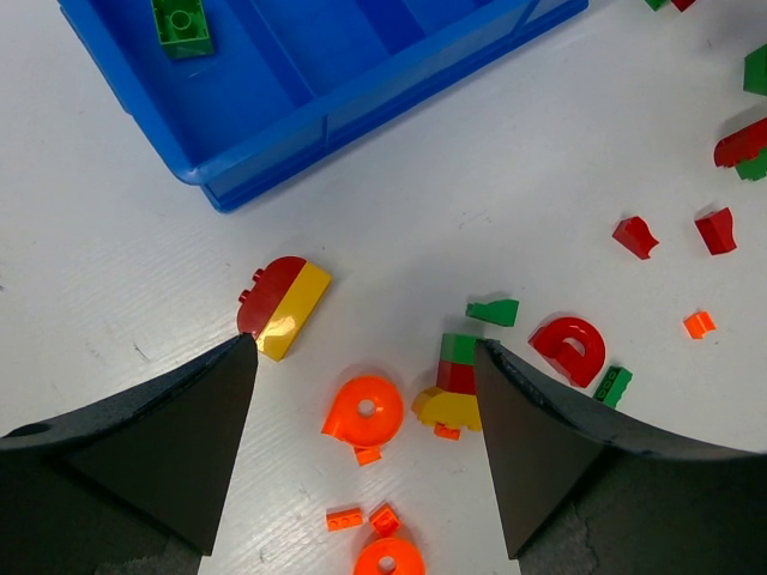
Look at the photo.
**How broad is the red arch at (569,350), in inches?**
2.0in wide.

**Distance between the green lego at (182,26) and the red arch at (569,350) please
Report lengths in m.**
Straight line: 0.351m.

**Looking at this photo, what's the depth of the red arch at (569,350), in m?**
About 0.336m from the camera.

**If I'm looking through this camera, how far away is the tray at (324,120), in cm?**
28.4cm from the camera.

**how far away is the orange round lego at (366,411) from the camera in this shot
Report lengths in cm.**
Depth: 32.3cm.

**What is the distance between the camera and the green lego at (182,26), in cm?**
Around 31.6cm.

